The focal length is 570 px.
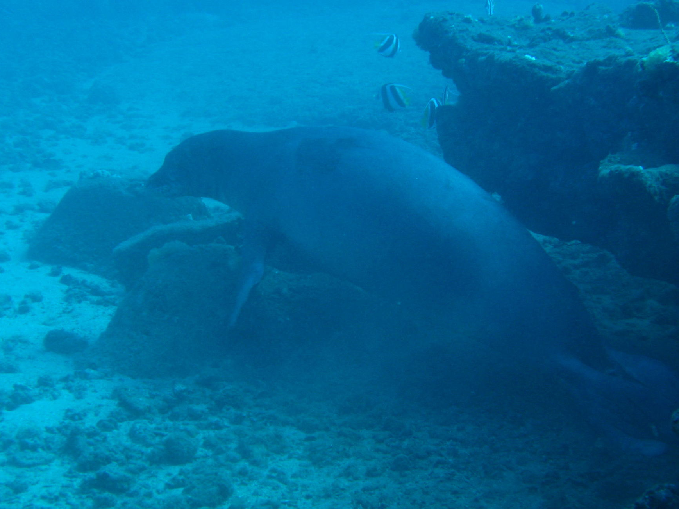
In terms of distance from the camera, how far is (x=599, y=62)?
5.34m

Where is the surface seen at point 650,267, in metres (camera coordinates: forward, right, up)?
(4.55, 2.44, -0.11)

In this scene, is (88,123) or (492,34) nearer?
(492,34)

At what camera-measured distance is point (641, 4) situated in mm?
7631

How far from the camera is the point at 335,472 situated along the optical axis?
3983mm

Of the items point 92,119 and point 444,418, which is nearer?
point 444,418

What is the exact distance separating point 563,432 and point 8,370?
16.8 feet

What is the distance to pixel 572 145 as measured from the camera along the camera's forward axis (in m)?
5.59

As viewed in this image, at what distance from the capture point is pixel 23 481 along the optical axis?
4.18 meters

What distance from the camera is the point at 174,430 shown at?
4529 millimetres

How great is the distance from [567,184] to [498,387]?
218cm

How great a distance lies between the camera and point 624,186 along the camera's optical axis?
4363 millimetres

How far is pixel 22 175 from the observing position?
36.4ft

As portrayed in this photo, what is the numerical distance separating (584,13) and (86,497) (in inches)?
316

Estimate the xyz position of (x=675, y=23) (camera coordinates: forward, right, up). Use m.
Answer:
(7.48, 4.25, 2.91)

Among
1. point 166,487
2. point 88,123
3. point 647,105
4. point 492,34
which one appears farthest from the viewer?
point 88,123

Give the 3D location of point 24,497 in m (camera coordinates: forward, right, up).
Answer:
(4.05, -2.32, -1.79)

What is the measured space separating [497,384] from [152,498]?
2.71m

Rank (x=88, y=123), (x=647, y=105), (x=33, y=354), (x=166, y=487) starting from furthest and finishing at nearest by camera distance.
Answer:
(x=88, y=123), (x=33, y=354), (x=647, y=105), (x=166, y=487)

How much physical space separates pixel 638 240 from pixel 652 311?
2.23 ft

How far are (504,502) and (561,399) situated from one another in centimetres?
109

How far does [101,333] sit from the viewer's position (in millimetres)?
6142

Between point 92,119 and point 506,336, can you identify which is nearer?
point 506,336
